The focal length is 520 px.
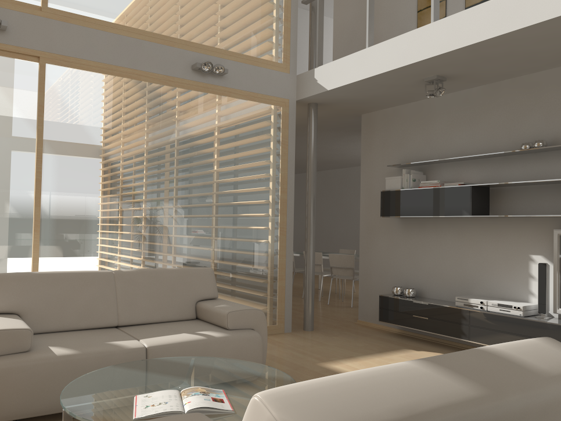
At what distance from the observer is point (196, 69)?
17.3ft

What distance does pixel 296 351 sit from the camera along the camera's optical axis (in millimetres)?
5027

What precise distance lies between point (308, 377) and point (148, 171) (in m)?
2.45

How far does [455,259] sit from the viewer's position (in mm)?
5470

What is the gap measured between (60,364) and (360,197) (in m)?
4.45

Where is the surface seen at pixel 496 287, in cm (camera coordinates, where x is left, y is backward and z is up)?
(-212, -507, -76)

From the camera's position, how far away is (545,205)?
185 inches

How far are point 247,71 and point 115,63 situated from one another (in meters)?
1.46

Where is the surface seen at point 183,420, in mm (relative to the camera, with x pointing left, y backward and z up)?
(313, -1663, -679)

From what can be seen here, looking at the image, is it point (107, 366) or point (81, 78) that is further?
point (81, 78)

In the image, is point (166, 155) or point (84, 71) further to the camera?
point (166, 155)

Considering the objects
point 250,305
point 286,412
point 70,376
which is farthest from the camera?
point 250,305

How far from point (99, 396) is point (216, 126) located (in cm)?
347

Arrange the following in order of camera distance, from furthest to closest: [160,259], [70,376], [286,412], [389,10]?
[389,10]
[160,259]
[70,376]
[286,412]

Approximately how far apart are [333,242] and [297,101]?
7.19 metres

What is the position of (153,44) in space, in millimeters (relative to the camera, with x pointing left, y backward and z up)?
(1253, -5054, 1632)

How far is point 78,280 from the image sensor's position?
3825mm

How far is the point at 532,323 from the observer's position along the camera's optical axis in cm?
446

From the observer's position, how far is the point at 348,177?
12484 mm

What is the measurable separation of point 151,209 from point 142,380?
2506mm

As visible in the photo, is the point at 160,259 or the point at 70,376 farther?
the point at 160,259

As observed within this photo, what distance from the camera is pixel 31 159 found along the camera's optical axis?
4.43 meters

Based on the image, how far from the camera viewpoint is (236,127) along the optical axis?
5.58 metres
